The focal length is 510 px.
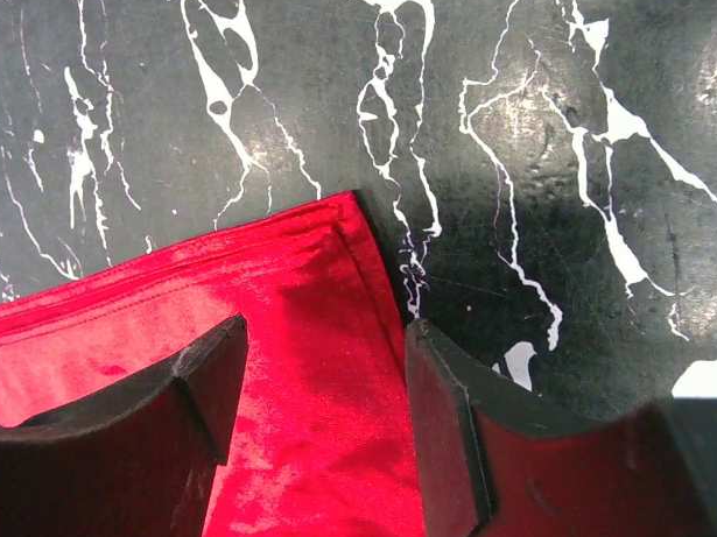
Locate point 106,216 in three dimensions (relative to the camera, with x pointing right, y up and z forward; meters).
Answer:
(-0.101, 0.021, 0.200)

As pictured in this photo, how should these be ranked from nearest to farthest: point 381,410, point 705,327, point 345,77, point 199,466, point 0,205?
1. point 199,466
2. point 705,327
3. point 345,77
4. point 381,410
5. point 0,205

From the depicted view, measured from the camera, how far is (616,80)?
0.372ft

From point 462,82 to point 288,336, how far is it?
0.095 meters

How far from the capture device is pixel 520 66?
0.121 meters

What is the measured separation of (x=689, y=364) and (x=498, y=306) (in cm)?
4.7

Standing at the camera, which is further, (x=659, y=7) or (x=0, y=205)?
(x=0, y=205)

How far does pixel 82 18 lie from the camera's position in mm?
176

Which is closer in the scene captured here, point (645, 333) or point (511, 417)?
point (511, 417)

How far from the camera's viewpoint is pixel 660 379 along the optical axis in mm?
127

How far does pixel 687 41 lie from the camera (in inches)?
4.16

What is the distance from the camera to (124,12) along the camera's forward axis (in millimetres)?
167

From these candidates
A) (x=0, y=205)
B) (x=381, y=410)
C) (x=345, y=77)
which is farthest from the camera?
(x=0, y=205)

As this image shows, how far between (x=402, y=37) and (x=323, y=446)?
131 mm

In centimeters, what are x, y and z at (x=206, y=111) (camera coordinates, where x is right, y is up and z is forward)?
(-5.0, 5.1, 16.4)

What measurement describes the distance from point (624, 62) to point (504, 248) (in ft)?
0.166

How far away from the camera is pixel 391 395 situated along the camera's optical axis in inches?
6.31

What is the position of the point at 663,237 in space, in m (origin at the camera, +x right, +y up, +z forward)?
(0.071, 0.007, 0.118)

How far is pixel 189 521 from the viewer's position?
92 millimetres

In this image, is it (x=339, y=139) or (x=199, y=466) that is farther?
(x=339, y=139)

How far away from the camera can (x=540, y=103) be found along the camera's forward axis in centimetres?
12.1

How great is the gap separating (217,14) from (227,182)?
0.051 metres

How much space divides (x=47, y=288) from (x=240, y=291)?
122 mm
